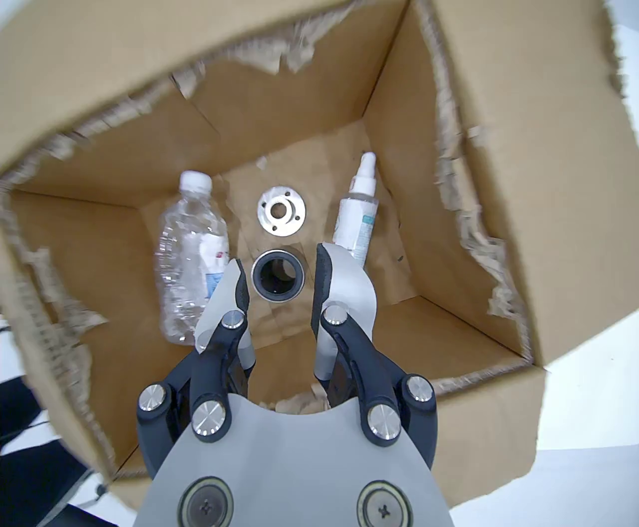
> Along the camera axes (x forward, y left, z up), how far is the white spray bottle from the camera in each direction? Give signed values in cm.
(24.3, -5.9, 5.2)
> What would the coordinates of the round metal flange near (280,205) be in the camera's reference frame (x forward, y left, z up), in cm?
(28.2, 2.3, 6.2)
